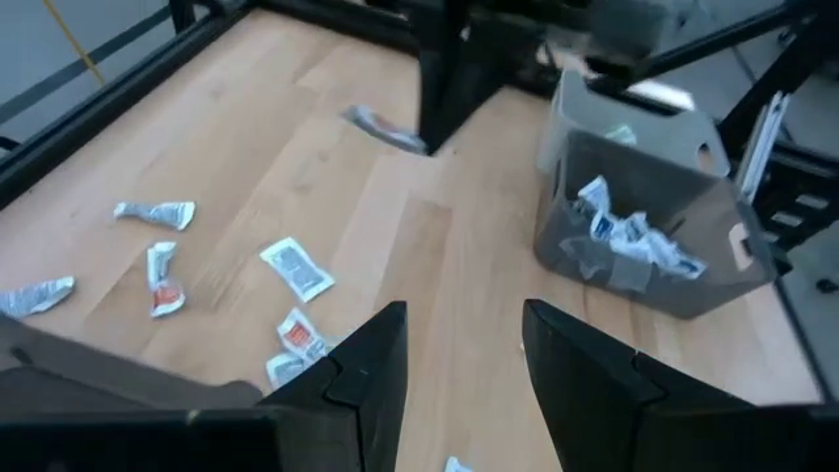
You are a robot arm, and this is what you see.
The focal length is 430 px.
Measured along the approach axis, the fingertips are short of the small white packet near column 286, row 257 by 23 centimetres.
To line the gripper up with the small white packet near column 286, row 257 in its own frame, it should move 13 centimetres to the left and 8 centimetres down.
